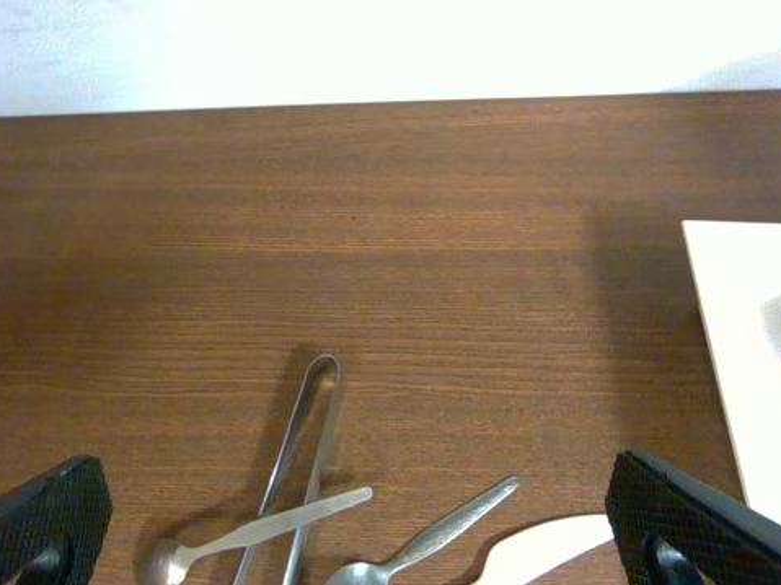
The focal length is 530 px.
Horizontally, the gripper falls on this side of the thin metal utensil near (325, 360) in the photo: right
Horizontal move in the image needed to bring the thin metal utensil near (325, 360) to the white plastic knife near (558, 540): right.
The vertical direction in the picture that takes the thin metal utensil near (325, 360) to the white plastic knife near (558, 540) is down.
